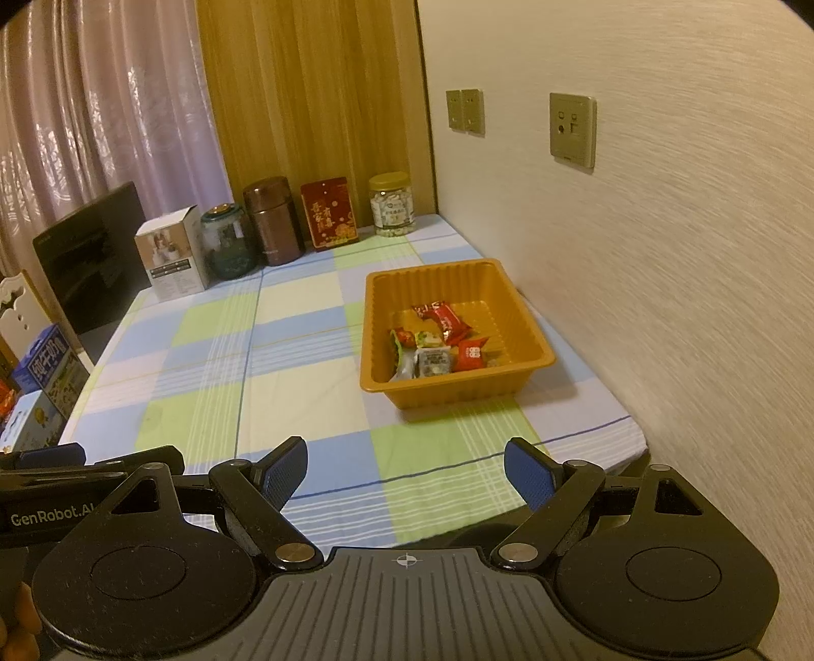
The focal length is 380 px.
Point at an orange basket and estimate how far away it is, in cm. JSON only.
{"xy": [478, 290], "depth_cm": 62.1}
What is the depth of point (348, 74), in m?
0.714
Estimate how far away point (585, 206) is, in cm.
40.0
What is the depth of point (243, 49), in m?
0.609
